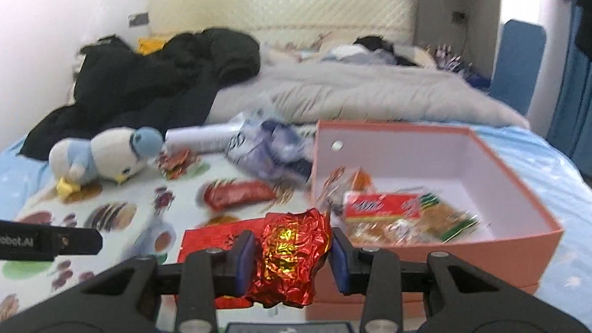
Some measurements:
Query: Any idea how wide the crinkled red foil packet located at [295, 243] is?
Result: 1.0 in
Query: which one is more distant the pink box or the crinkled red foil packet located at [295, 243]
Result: the pink box
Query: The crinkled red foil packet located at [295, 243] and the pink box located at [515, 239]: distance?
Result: 10.6 in
